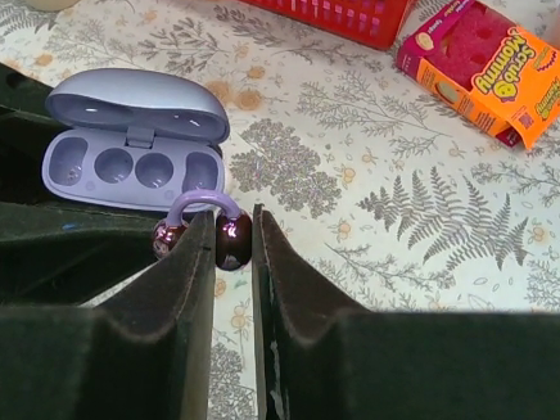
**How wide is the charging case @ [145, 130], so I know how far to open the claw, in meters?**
0.054 meters

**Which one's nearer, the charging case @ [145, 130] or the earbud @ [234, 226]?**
the earbud

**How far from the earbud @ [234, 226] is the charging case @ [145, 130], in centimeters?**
6.1 centimeters

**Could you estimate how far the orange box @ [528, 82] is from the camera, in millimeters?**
493 millimeters

